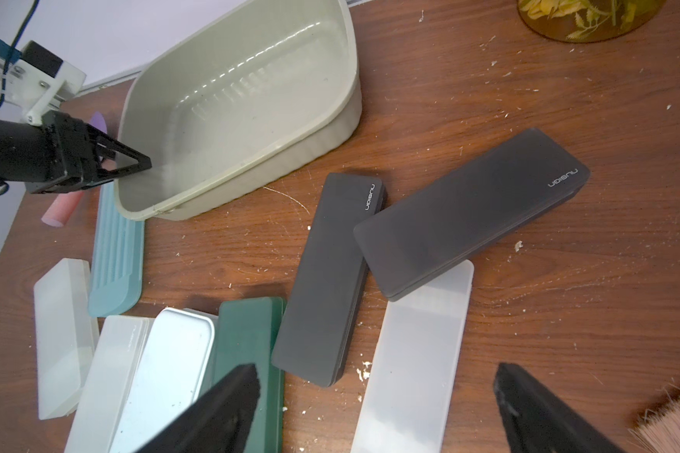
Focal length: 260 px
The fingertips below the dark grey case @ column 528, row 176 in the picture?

Yes.

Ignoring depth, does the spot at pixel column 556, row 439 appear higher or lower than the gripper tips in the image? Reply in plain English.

The spot at pixel column 556, row 439 is lower in the image.

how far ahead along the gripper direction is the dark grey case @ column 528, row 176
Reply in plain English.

The dark grey case @ column 528, row 176 lies ahead of the gripper tips, along the gripper axis, by 153mm.

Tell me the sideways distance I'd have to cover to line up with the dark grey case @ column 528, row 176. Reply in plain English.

Seen from the wrist camera, the dark grey case @ column 528, row 176 is offset from the fingertips by 136mm to the right.

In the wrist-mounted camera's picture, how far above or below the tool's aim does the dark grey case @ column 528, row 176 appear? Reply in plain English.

Seen from the wrist camera, the dark grey case @ column 528, row 176 sits off the gripper axis vertically, at 30mm up.

